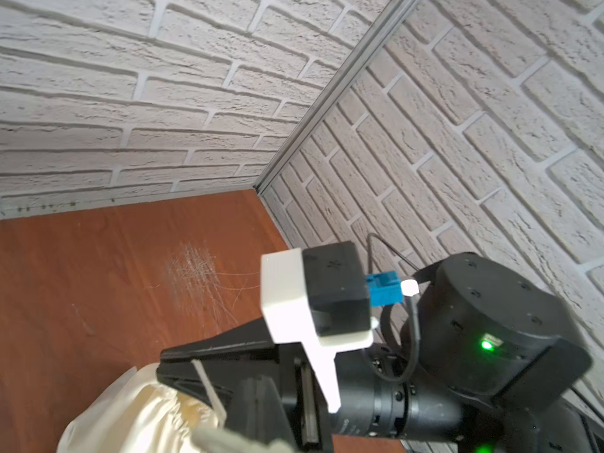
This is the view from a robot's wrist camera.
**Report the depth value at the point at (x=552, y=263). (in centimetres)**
52.8 cm

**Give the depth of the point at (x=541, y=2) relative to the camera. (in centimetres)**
49.1 cm

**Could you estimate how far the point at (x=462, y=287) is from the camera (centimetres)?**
17.6 cm

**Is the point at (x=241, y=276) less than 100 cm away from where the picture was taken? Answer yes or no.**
yes

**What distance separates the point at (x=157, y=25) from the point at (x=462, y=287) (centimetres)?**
42.4 cm

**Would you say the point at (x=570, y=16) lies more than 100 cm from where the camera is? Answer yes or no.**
no

